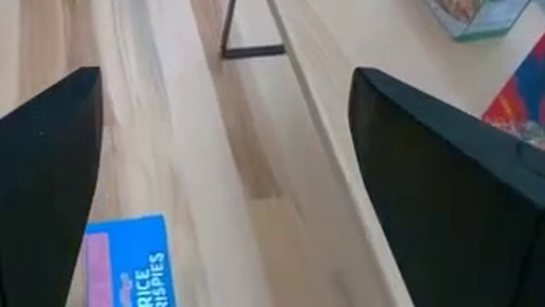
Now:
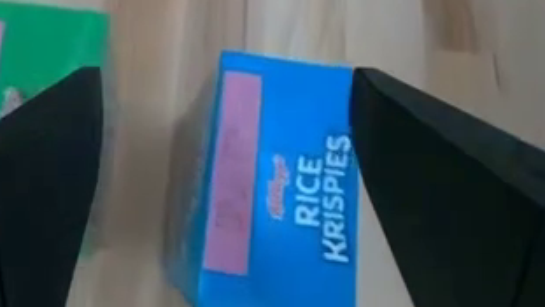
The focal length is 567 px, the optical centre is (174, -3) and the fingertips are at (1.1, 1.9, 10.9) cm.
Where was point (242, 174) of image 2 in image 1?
[104, 290]
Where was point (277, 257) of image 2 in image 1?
out of view
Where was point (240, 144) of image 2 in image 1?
[100, 272]
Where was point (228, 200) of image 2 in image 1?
[98, 305]
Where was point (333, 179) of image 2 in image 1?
[157, 278]
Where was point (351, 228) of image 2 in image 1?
[172, 303]
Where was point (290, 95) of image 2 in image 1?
[127, 238]
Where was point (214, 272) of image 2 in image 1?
out of view
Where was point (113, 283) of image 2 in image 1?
out of view
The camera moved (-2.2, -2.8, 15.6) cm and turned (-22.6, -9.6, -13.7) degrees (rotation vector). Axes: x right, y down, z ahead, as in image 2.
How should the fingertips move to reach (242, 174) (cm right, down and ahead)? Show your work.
In image 1: (104, 290)
Lens distortion: small
Without the rotation = (104, 290) rotated by (22.6, 9.6, 13.7) degrees = (167, 33)
Parallax in y = 33 - 174 = -141 px
Pixels from centre = 33 - (-3) = 36 px
Depth = (focal length * move down - pixels from centre * move ahead) / parallax = (567 * (-2.8) - 36 * 15.6) / (-141) = (-1587.6 - 561.6) / (-141) = -2149.2 / (-141) = 15.2 cm
Right of the camera = (x - centre x) * depth / focal length = (242 - 174) * 15.2 / 567 = 1.8 cm
Down from the camera = (y - centre y) * depth / focal length = (174 - (-3)) * 15.2 / 567 = 4.7 cm
Offset = (right, down, depth) - fingertips = (1.8, 4.7, 15.2) - (1.1, 1.9, 10.9) = (0.7, 2.8, 4.3) cm
Between the fingers? no
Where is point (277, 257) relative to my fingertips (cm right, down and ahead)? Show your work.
In image 1: out of view, so can't triangulate
Estimated depth ~ 14.8 cm
Right of the camera = (x - centre x) * depth / focal length = (277 - 174) * 14.8 / 567 = 2.7 cm
Down from the camera = (y - centre y) * depth / focal length = (257 - (-3)) * 14.8 / 567 = 6.8 cm
Offset = (right, down, depth) - fingertips = (2.7, 6.8, 14.8) - (1.1, 1.9, 10.9) = (1.6, 4.9, 3.9) cm
Between the fingers? no
